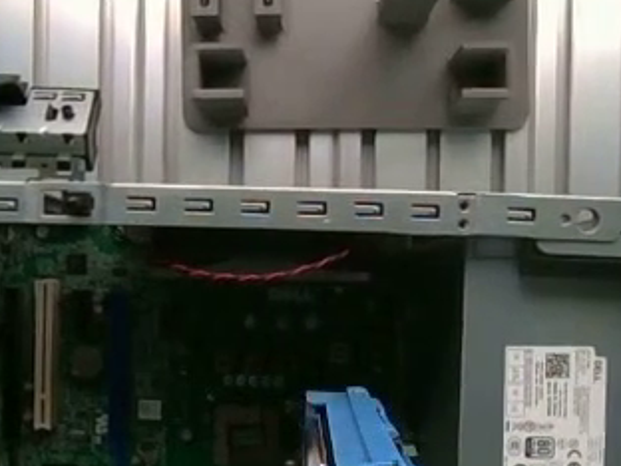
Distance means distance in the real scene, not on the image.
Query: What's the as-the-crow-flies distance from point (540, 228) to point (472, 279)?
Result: around 3.4 centimetres
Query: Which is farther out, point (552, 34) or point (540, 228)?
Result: point (552, 34)
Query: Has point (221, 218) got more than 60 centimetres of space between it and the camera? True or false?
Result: false
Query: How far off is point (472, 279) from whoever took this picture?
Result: around 32.3 centimetres
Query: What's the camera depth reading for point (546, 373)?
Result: around 32.1 centimetres
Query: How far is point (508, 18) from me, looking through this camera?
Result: around 48.4 centimetres
